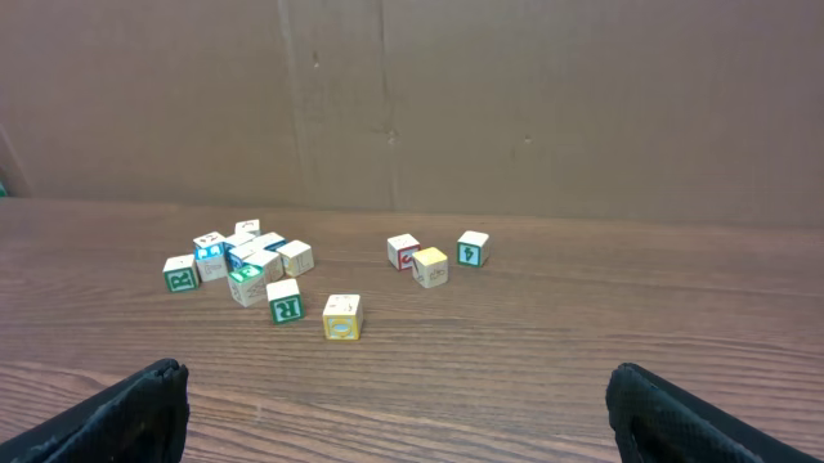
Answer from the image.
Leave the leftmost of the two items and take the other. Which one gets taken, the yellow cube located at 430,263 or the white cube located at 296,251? the yellow cube
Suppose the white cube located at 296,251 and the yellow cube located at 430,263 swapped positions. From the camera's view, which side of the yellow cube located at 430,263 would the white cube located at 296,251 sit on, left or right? right
